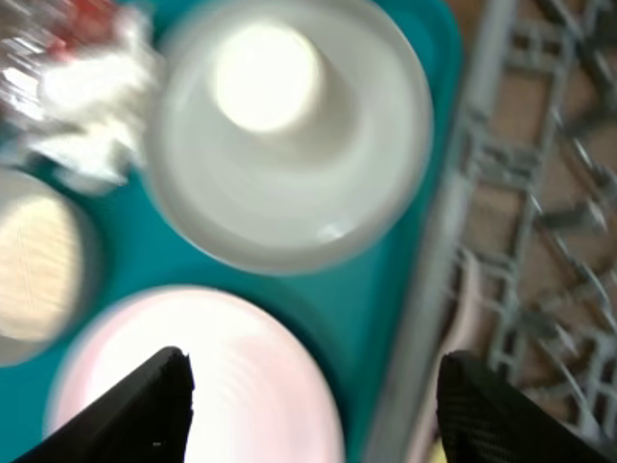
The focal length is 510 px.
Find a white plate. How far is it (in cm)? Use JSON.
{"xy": [280, 213], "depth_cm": 32.7}
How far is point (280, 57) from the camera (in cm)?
24.7
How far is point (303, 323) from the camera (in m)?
0.317
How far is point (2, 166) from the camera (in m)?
0.326
